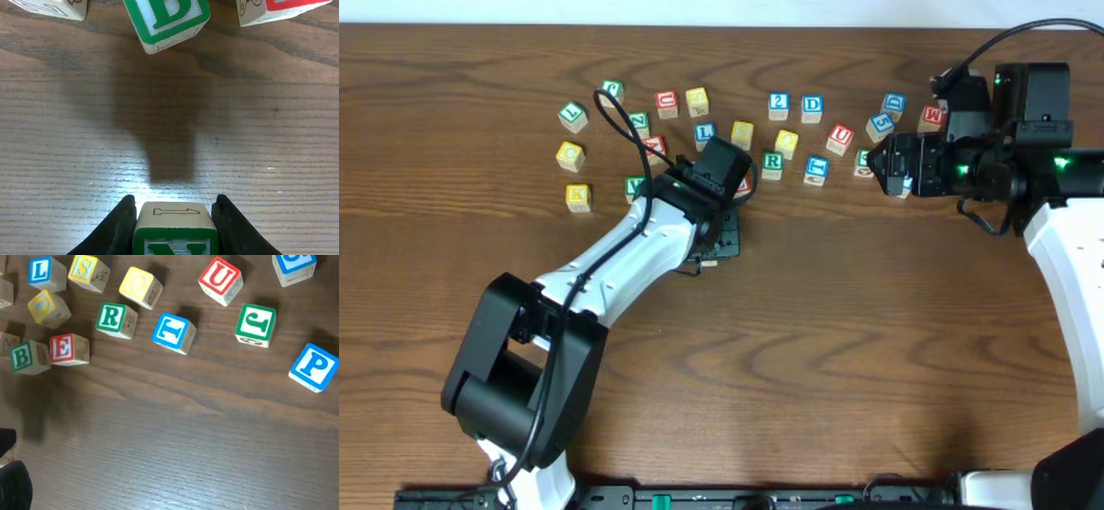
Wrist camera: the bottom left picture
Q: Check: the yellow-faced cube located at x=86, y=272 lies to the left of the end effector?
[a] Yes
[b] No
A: [a]
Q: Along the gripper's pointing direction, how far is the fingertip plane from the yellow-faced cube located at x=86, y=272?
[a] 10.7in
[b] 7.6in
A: [a]
